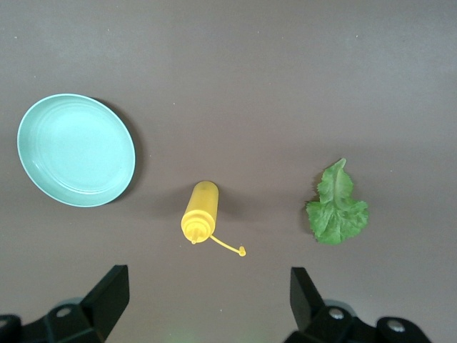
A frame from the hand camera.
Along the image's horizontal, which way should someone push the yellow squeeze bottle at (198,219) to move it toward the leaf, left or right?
Right.
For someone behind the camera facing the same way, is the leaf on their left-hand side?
No.
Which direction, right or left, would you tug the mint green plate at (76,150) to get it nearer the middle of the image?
Right.
